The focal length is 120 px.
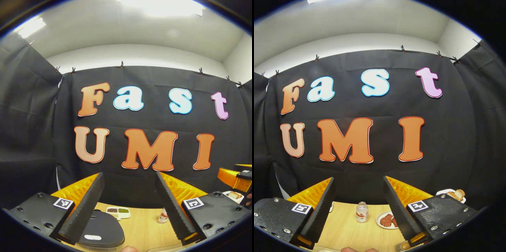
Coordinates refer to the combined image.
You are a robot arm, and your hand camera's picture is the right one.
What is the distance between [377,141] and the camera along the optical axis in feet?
2.185

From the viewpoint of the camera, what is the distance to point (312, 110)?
66.8 cm

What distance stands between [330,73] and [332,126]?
45.6 centimetres

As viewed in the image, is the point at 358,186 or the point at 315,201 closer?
the point at 315,201

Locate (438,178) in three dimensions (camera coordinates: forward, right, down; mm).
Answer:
(648, 449, 410)

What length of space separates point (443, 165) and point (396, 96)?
2.066 ft

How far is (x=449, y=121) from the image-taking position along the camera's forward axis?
67.8 cm

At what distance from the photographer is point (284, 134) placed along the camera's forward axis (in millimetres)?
650

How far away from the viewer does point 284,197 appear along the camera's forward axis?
0.598m

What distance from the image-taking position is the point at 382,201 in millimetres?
635

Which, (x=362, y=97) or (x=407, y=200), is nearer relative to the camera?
(x=407, y=200)

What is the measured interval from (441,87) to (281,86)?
1365 mm

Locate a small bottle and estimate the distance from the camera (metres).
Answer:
(361, 212), 0.380 metres

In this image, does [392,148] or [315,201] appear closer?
[315,201]

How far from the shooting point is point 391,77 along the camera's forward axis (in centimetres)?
69.9

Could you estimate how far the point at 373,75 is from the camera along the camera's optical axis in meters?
0.698

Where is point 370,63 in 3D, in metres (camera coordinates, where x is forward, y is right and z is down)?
(0.707, -0.043, -0.520)

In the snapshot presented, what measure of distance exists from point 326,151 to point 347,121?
0.266 m
